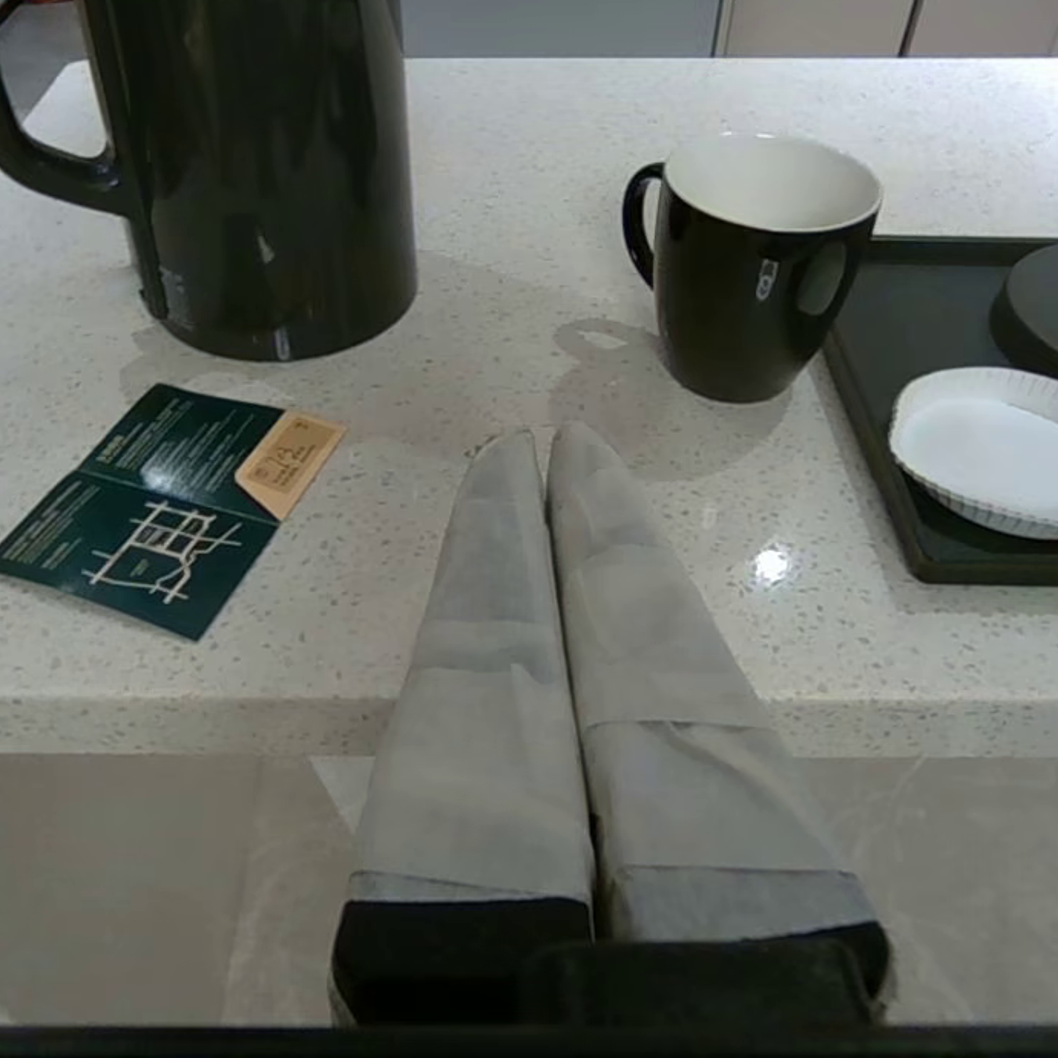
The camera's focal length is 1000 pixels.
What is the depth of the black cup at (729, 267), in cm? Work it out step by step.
Physical size: about 12.0 cm
Opposite edges: (690, 387), (774, 135)
Size in pixels = sqrt((774 - 690)^2 + (387 - 135)^2) = 266 px
Distance = focal length * physical size / size in pixels = 1000 * 12.0 / 266 = 45.1 cm
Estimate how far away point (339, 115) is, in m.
0.43
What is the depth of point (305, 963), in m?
1.09
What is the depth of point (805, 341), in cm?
43.6
